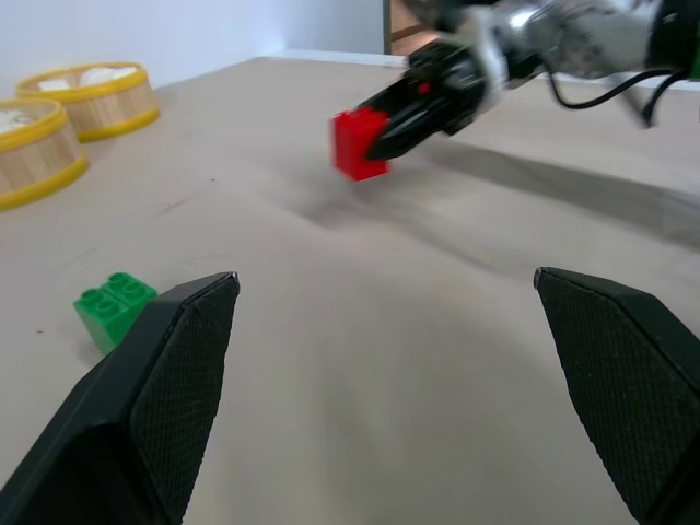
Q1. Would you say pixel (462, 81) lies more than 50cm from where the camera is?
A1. no

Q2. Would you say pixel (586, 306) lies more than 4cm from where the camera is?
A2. yes

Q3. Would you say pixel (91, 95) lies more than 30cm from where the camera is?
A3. yes

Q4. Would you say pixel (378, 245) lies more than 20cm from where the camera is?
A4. yes

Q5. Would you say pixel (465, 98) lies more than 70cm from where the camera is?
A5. no

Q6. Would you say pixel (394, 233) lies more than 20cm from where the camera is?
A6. yes

